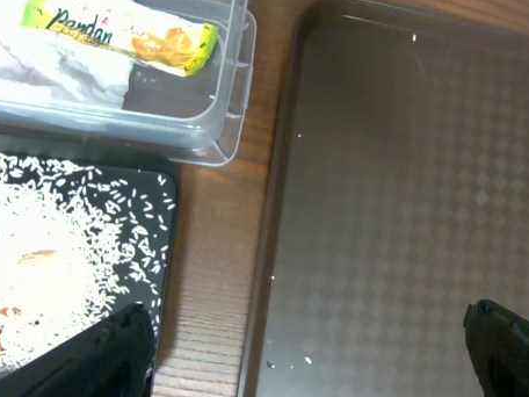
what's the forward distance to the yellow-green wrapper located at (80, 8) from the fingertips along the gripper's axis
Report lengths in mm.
roughly 247 millimetres
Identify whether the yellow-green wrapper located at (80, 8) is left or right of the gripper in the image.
left
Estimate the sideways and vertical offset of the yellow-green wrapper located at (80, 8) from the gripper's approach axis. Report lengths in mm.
left by 174 millimetres and up by 70 millimetres
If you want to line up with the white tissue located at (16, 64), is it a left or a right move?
left
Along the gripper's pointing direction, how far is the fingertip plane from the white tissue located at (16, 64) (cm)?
roughly 20.9 centimetres
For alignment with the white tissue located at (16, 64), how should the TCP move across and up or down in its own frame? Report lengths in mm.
left by 209 millimetres and up by 34 millimetres
